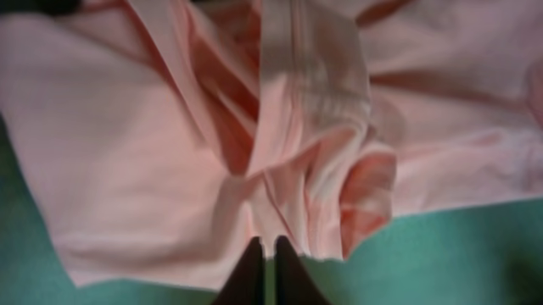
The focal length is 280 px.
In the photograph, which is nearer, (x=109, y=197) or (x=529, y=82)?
(x=109, y=197)

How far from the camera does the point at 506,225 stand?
272 mm

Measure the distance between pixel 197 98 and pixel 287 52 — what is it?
60 mm

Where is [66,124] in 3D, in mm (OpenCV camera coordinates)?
(-127, -17, 168)

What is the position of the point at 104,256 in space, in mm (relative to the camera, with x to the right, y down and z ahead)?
(-125, 77, 204)

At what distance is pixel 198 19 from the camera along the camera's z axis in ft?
0.506

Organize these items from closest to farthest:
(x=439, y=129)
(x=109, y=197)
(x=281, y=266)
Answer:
(x=281, y=266)
(x=109, y=197)
(x=439, y=129)

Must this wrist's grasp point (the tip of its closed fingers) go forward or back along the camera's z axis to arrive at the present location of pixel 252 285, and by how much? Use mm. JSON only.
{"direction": "back", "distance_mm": 32}

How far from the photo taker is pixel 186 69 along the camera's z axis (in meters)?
0.162

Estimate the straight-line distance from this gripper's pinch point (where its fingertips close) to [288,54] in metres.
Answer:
0.108

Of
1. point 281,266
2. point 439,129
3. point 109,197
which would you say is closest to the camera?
point 281,266

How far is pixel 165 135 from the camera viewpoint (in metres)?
0.180

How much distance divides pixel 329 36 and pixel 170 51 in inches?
3.68

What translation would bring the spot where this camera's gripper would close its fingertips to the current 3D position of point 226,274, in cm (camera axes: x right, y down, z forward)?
(-3.6, 6.5, 12.8)

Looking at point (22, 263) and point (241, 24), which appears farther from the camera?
point (22, 263)

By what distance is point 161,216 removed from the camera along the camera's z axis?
201mm

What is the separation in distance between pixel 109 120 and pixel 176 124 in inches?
1.58

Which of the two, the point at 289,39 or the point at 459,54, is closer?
the point at 289,39

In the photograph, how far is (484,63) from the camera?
205 mm

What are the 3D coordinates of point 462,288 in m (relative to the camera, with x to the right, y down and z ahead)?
(0.206, 0.147, 0.295)

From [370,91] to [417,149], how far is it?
0.204 ft

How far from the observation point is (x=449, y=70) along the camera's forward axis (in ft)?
0.660

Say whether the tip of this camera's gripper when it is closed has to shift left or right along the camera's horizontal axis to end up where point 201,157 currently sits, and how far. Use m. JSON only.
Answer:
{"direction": "left", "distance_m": 0.048}

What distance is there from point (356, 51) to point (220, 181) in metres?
0.126

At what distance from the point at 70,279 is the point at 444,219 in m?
0.320

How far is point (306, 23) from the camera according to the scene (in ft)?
0.522

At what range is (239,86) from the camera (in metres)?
0.171
